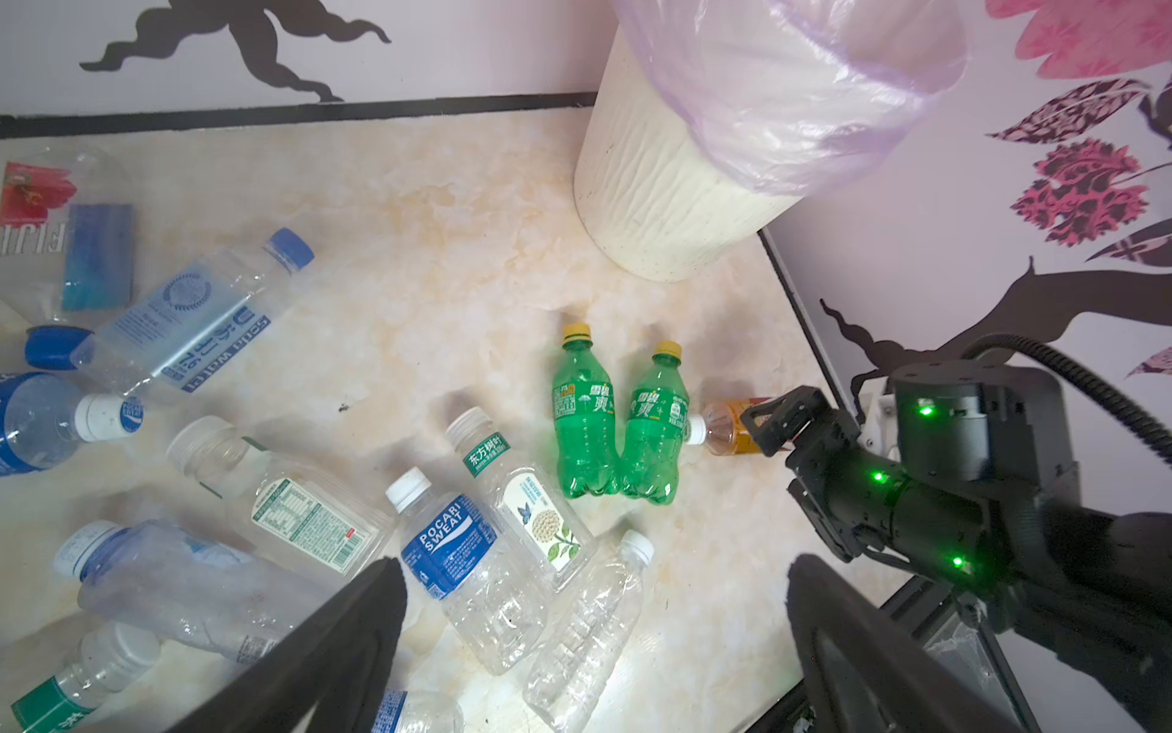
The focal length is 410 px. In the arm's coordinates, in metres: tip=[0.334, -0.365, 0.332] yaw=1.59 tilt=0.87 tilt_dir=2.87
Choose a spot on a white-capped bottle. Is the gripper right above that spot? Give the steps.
White-capped bottle: pixel (311, 525)
Where the gripper would land: (486, 533)
Offset right in the image ≈ -0.122 m
Offset up in the image ≈ 0.007 m
Image right, in the arm's axes = (cos(yaw), sin(yaw)) = (cos(1.59), sin(1.59)) = (-0.019, 1.000)
Image up, in the arm's axes = (-sin(yaw), cos(yaw)) = (-1.000, -0.019)
Move = offset right · image right + offset up · image up = -0.122 · (-0.019, 1.000) + 0.007 · (-1.000, -0.019) = (-0.005, -0.122) m
Goal = tip + move = (0.334, -0.365) + (-0.005, -0.122) = (0.329, -0.487) m
Distance to move = √((-0.005)² + (-0.122)²) = 0.122 m
Lined up (within 0.02 m)? 0.122 ≥ 0.02, so no
